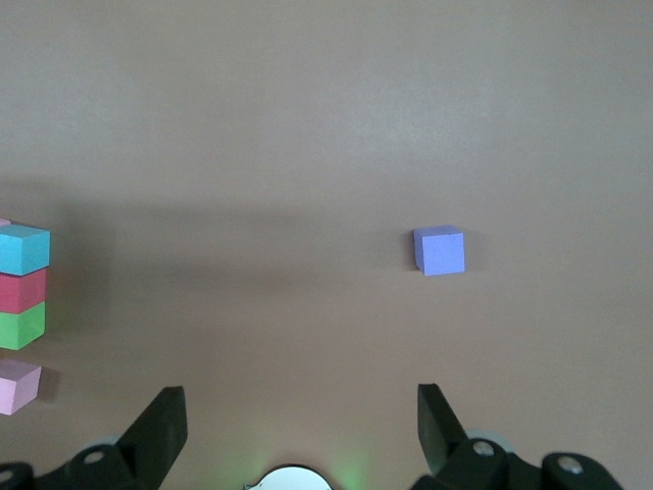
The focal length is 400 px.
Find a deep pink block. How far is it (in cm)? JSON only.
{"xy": [21, 291], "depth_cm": 59.9}
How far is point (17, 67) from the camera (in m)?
0.582
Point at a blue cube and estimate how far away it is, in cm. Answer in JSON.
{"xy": [439, 244], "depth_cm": 57.1}
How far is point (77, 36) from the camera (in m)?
0.571
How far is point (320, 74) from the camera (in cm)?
57.8
